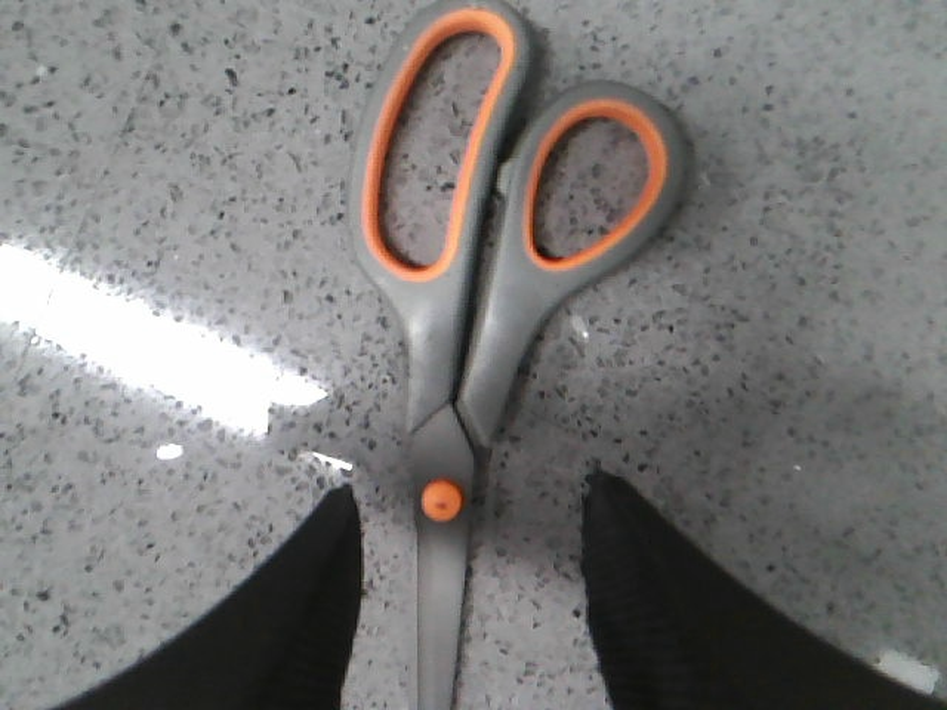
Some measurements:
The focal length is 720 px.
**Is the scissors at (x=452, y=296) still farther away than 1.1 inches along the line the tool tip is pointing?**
Yes.

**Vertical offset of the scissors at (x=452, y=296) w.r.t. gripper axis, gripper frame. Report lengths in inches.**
Up by 0.8 inches.

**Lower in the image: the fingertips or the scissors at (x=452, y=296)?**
The fingertips.

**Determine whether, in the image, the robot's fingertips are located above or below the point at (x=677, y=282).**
Below.

